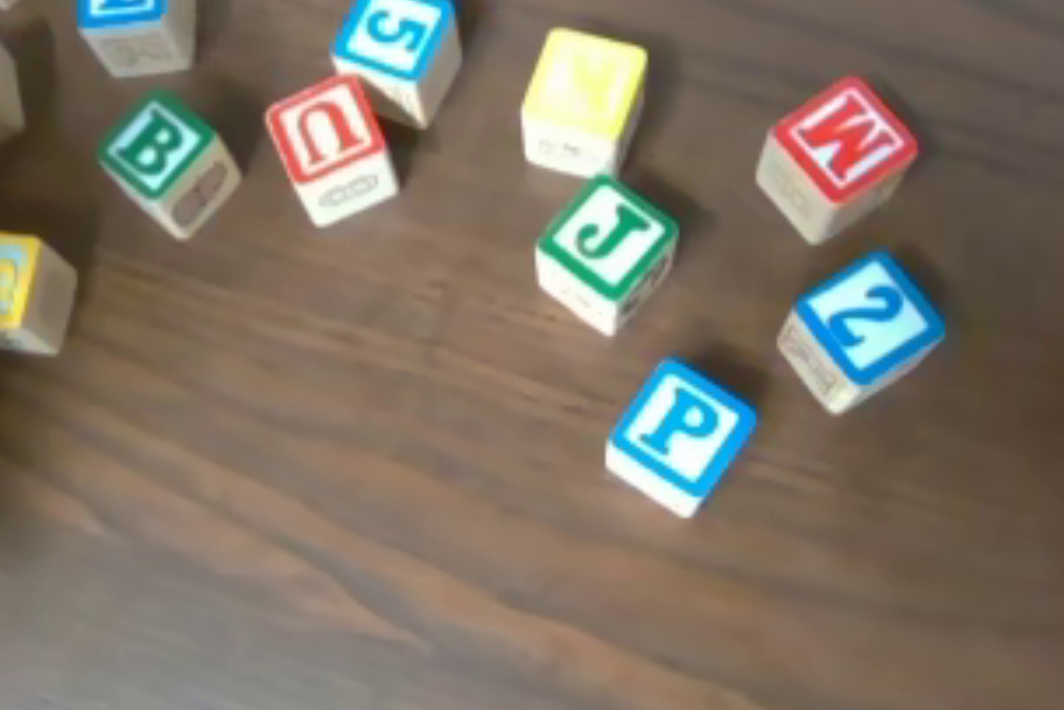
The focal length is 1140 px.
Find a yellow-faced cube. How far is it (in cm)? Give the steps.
Position in the image: (582, 103)
Edges: (566, 169), (599, 41)
Apparent span = √((599 - 566)² + (169 - 41)²) = 132 px
Actual span ≈ 3.8 cm
Distance = focal length · actual span / apparent span = 1140 · 3.8 / 132 = 32.8 cm
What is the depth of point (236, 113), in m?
0.387
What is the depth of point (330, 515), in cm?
35.2
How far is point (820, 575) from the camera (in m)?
0.324
